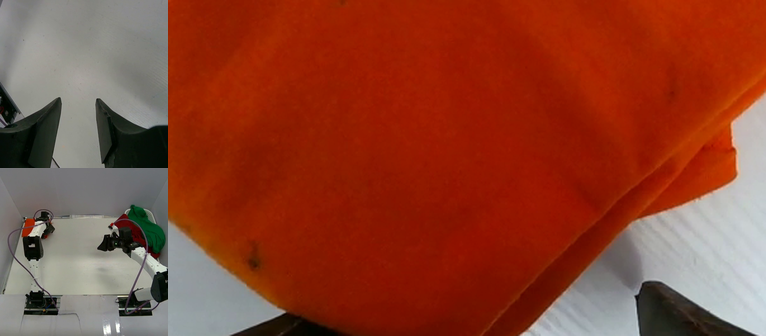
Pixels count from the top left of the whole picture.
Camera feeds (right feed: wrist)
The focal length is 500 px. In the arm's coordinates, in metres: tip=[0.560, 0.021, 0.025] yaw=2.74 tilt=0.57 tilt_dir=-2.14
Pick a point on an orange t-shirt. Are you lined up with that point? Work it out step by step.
Orange t-shirt: pixel (442, 115)
Going straight down, the gripper lands at: (503, 291)
Gap right in the picture ≈ -0.014 m
Gap up in the picture ≈ 0.053 m
Picture right, in the arm's axes = (cos(yaw), sin(yaw)) = (cos(2.74), sin(2.74)) = (-0.920, 0.391)
Picture up, in the arm's axes = (-sin(yaw), cos(yaw)) = (-0.391, -0.920)
Move = gap right × picture right + gap up × picture up = -0.014 × (-0.920, 0.391) + 0.053 × (-0.391, -0.920) = (-0.008, -0.054) m
New position = tip + move = (0.560, 0.021) + (-0.008, -0.054) = (0.552, -0.033) m
Length of the move = √((-0.008)² + (-0.054)²) = 0.055 m
Lined up (within 0.02 m)? 0.055 ≥ 0.02, so no
